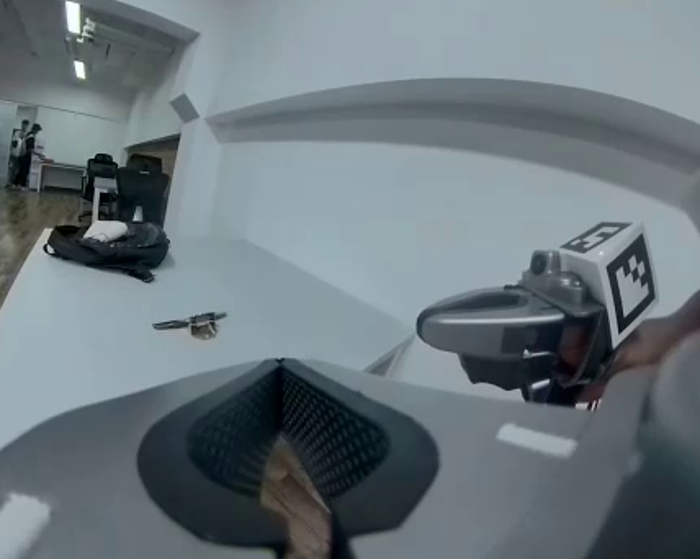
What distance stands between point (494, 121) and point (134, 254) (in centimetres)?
115.0

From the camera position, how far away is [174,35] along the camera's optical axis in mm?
984

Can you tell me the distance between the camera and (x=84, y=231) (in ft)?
1.556

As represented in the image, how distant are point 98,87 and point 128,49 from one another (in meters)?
1.584

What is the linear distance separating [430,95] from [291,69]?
2.115 feet

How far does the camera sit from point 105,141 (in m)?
2.902

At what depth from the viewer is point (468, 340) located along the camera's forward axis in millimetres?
178

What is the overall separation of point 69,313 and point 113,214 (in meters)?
2.405

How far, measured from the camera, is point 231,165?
1379mm

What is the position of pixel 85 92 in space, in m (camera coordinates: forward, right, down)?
(2.195, -5.089, -3.716)

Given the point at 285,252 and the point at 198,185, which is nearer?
the point at 285,252

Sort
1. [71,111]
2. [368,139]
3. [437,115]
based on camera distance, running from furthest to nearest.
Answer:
[71,111] → [368,139] → [437,115]

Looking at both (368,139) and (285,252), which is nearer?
(368,139)

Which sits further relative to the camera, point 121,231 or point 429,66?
point 429,66

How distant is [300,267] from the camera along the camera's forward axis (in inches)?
43.86

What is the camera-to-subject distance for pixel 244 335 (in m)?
0.494

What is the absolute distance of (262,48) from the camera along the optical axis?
3.100 feet

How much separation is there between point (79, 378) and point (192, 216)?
1.619 meters

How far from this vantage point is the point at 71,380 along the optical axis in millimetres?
205

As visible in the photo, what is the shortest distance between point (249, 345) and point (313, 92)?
94.6cm

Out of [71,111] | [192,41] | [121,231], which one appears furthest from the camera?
[71,111]

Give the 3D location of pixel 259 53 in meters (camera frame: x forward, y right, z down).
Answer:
(0.964, -0.433, -1.262)

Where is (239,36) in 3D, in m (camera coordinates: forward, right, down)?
(1.065, -0.642, -1.638)
